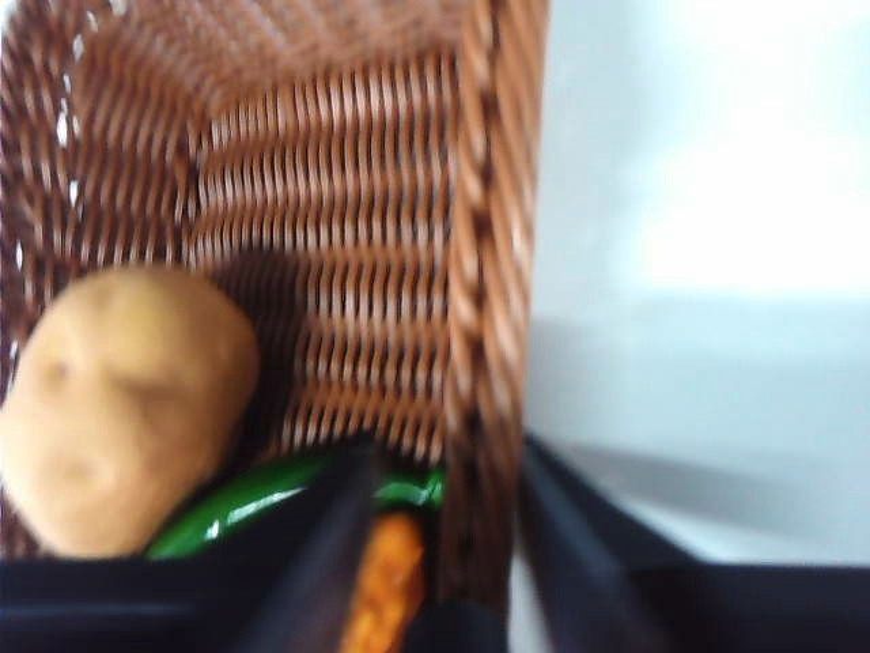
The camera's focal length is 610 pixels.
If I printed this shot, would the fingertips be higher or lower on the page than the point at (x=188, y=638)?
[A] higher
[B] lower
A
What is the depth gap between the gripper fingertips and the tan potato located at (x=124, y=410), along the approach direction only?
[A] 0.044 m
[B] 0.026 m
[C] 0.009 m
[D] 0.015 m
A
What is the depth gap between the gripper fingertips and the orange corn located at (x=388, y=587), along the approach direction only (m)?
0.010 m
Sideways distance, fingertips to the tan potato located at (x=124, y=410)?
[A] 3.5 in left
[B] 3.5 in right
A
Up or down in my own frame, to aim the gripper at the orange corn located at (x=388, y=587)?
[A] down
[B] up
A
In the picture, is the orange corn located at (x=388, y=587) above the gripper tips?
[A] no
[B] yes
A
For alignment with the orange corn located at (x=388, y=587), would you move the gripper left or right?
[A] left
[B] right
A
